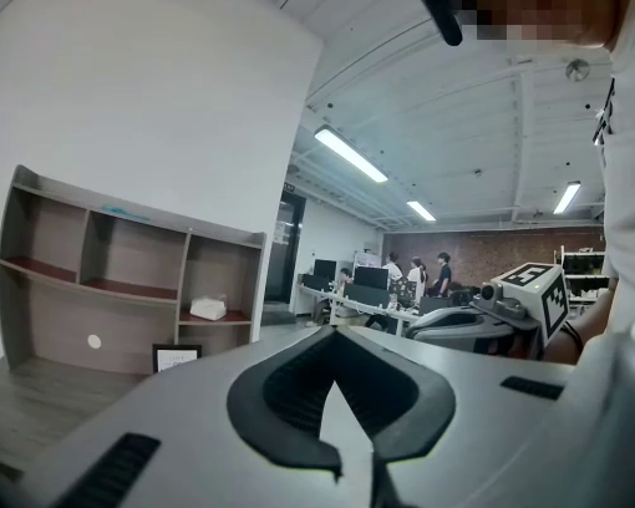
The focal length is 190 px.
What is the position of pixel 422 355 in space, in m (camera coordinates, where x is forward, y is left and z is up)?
(0.066, -0.042, -0.042)

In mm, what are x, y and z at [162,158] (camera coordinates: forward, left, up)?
(523, 569, 324)

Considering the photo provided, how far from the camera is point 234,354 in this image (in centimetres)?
7.7

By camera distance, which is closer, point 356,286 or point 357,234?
point 356,286

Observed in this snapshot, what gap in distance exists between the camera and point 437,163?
2.266 metres

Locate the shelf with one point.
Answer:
(131, 289)

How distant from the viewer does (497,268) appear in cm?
336.6

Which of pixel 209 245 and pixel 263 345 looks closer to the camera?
pixel 263 345

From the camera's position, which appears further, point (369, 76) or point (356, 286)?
point (356, 286)

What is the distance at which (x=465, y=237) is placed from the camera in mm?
3959

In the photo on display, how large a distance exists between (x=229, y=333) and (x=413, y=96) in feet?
7.522

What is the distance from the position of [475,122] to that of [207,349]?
2840 millimetres

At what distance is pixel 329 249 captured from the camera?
4.299 metres

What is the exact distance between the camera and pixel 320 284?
3471mm

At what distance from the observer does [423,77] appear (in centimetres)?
105.4

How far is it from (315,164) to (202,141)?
2351 millimetres

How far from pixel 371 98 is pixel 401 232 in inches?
166.37

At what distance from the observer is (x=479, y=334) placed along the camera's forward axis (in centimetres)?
13.9
